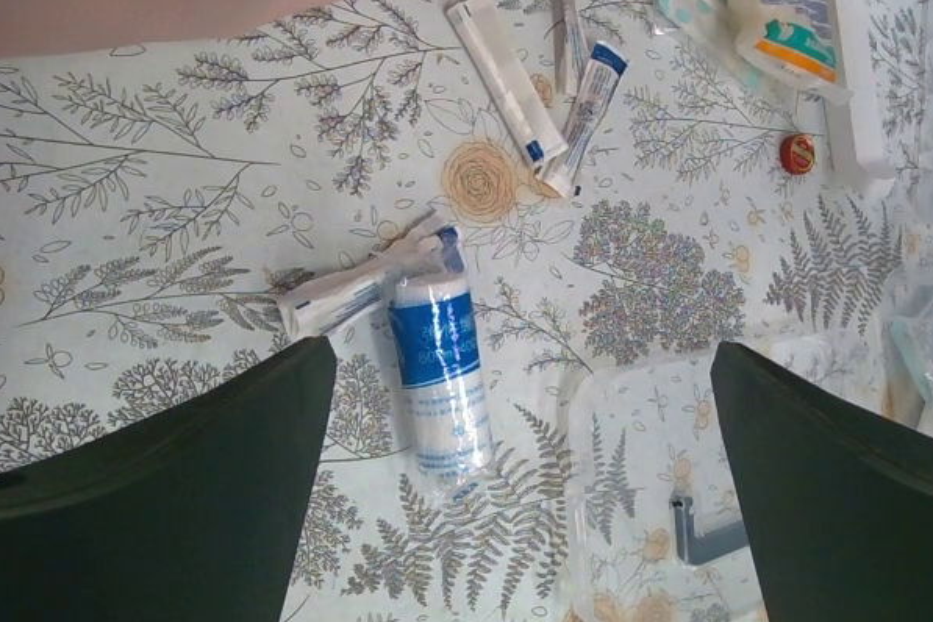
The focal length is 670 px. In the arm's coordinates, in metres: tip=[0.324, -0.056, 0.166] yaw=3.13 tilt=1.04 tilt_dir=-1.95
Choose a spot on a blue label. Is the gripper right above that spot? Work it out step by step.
Blue label: at (432, 325)
Going straight down, the gripper lands at: (335, 330)
Error right in the image ≈ 0.029 m
Error up in the image ≈ 0.002 m
Image right, in the arm's axes = (cos(yaw), sin(yaw)) = (cos(3.13), sin(3.13)) = (-1.000, 0.012)
Image up, in the arm's axes = (-sin(yaw), cos(yaw)) = (-0.012, -1.000)
Move = error right × image right + error up × image up = 0.029 × (-1.000, 0.012) + 0.002 × (-0.012, -1.000) = (-0.029, -0.002) m
Target = tip + move = (0.324, -0.056) + (-0.029, -0.002) = (0.295, -0.058) m
Distance to move = √((-0.029)² + (-0.002)²) = 0.029 m
Lined up (within 0.02 m)? 0.029 ≥ 0.02, so no
